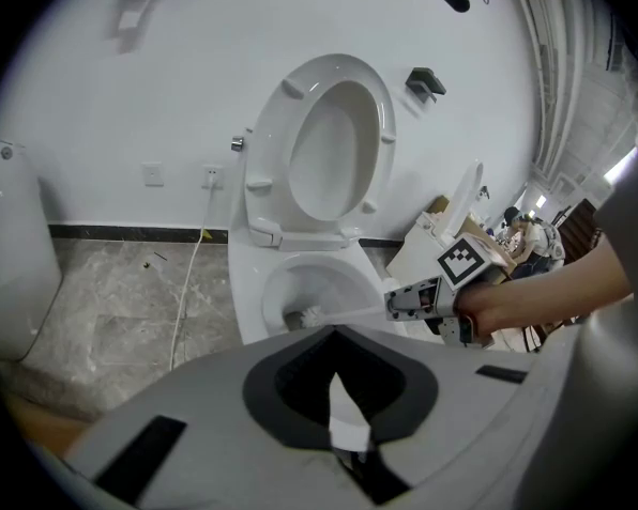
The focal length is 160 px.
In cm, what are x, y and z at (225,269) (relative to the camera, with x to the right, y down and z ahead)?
(-42.3, 7.1, 67.4)

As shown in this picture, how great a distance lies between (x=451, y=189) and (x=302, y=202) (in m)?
1.38

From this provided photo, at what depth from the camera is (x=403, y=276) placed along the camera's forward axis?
99.7 centimetres

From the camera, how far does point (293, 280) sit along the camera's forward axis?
46.8 cm

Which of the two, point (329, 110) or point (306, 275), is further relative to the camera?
point (306, 275)

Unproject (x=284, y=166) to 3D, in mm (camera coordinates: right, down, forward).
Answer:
(-65, -163, 269)

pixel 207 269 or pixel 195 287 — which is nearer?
pixel 195 287

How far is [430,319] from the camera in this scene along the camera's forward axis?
0.23m

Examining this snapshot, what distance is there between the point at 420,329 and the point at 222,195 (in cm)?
126.0

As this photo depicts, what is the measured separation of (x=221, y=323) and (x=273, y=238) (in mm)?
429

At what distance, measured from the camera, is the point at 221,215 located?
2.121ft

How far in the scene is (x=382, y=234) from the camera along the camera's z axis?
3.887 ft

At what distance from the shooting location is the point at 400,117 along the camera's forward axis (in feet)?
1.78

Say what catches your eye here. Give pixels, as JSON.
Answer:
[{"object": "smooth grey housing", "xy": [190, 403]}]

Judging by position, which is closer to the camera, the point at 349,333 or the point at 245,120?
the point at 349,333

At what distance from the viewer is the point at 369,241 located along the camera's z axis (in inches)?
46.56

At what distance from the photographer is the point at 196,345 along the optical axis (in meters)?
0.44

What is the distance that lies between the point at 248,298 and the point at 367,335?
22.9cm
